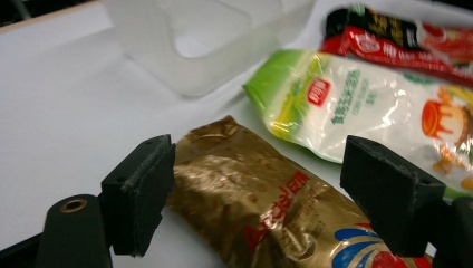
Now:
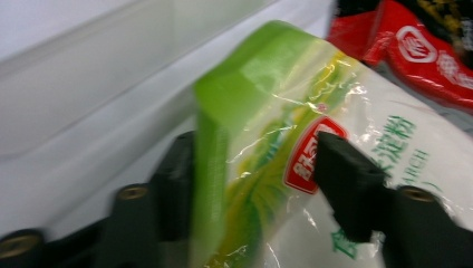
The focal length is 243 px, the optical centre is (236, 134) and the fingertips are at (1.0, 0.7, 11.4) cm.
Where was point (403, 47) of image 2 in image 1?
[361, 46]
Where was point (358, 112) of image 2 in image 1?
[333, 73]
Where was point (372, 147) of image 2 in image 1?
[342, 84]
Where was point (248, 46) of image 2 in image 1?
[269, 61]
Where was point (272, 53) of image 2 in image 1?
[282, 61]
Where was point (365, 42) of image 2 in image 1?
[339, 46]
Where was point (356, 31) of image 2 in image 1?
[334, 43]
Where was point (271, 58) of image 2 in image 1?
[283, 63]
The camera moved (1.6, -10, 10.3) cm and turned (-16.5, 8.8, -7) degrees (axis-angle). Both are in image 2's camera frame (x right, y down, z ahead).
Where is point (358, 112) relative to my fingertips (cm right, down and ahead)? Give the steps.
Same point in image 1: (333, 73)
Lens distortion: small
Corrected for the turn = (333, 73) rotated by (16.5, -8.8, 7) degrees = (312, 8)
Disparity in y = 8 − 112 = -104 px
Pixels from centre = 8 − 134 = -126 px
Depth = (focal length × move down − pixels from centre × move ahead) / disparity = (243 × (-10) − (-126) × 10.3) / (-104) = (-2430 − (-1297.8)) / (-104) = -1132.2 / (-104) = 10.9 cm
Right of the camera = (x − centre x) × depth / focal length = (358 − 236) × 10.9 / 243 = 5.5 cm
Down from the camera = (y − centre y) × depth / focal length = (112 − 134) × 10.9 / 243 = -1.0 cm
Offset = (right, down, depth) − fingertips = (5.5, -1.0, 10.9) − (1.0, 0.7, 11.4) = (4.5, -1.7, -0.5) cm
Is that point where the fingertips would close? maybe
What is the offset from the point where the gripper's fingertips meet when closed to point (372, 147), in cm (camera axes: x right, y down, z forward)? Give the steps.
Same point in image 1: (342, 84)
Lens distortion: small
Corrected for the turn = (342, 84) rotated by (16.5, -8.8, 7) degrees = (318, 22)
Disparity in y = 22 − 147 = -125 px
Pixels from centre = 22 − 134 = -112 px
Depth = (focal length × move down − pixels from centre × move ahead) / disparity = (243 × (-10) − (-112) × 10.3) / (-125) = (-2430 − (-1153.6)) / (-125) = -1276.4 / (-125) = 10.2 cm
Right of the camera = (x − centre x) × depth / focal length = (372 − 236) × 10.2 / 243 = 5.7 cm
Down from the camera = (y − centre y) × depth / focal length = (147 − 134) × 10.2 / 243 = 0.5 cm
Offset = (right, down, depth) − fingertips = (5.7, 0.5, 10.2) − (1.0, 0.7, 11.4) = (4.7, -0.2, -1.2) cm
Is that point where the fingertips would close? maybe
